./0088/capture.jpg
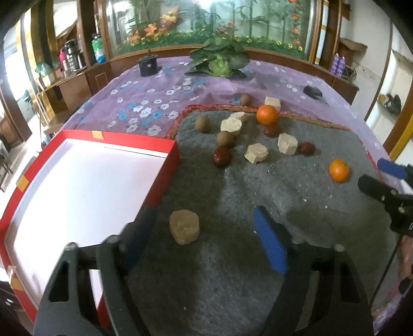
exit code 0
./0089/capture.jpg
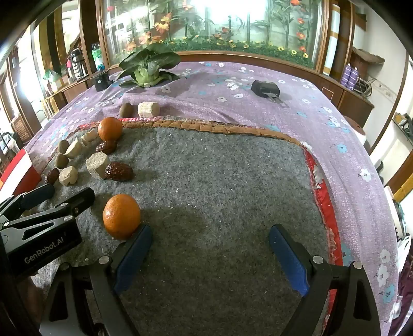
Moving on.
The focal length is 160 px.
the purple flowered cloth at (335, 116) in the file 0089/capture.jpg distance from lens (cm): 24.6
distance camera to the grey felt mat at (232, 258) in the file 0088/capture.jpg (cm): 11.7
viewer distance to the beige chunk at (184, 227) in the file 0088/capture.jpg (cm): 12.2
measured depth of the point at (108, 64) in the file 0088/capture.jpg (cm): 100.1
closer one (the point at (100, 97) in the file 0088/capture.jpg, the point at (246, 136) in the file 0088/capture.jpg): point at (246, 136) in the file 0088/capture.jpg
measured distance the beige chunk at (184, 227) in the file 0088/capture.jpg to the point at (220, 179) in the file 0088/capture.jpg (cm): 6.9
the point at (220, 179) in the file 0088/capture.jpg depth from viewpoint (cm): 17.1
